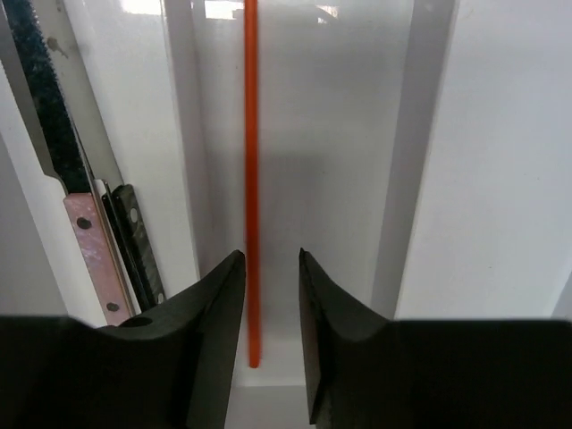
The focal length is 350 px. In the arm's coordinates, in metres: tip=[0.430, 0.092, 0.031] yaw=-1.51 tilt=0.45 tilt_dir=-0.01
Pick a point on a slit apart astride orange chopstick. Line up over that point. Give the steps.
Slit apart astride orange chopstick: at (252, 134)
Spot straight below the gripper: (271, 241)
Gap right in the picture ≈ -0.007 m
Gap up in the picture ≈ 0.050 m
Picture right, in the arm's axes = (cos(yaw), sin(yaw)) = (cos(-1.51), sin(-1.51)) = (0.061, -0.998)
Picture up, in the arm's axes = (-sin(yaw), cos(yaw)) = (0.998, 0.061)
Move = gap right * picture right + gap up * picture up = -0.007 * (0.061, -0.998) + 0.050 * (0.998, 0.061) = (0.049, 0.010) m
New position = tip + move = (0.430, 0.092) + (0.049, 0.010) = (0.479, 0.102) m
Length of the move = sqrt(0.049^2 + 0.010^2) = 0.050 m
Already lined up (within 0.02 m)? 0.050 >= 0.02, so no
